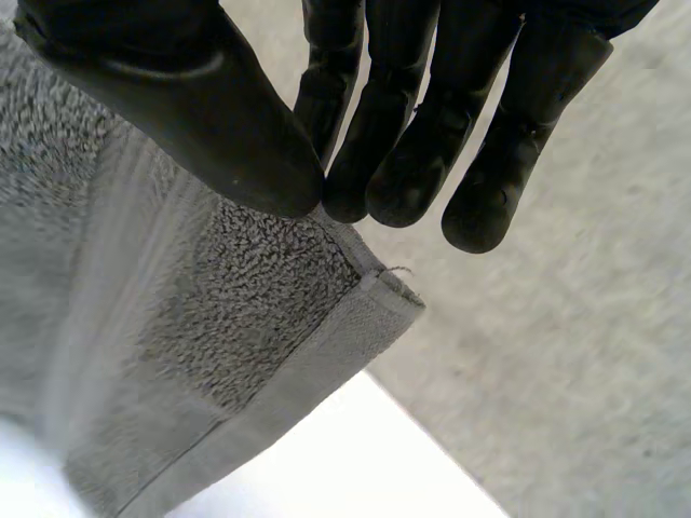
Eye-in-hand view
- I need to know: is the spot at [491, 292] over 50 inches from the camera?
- no
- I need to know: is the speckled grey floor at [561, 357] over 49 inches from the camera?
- no
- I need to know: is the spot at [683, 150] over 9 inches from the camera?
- yes
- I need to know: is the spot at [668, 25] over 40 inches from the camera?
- no
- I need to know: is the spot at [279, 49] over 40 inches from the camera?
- no
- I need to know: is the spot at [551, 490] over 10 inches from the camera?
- yes
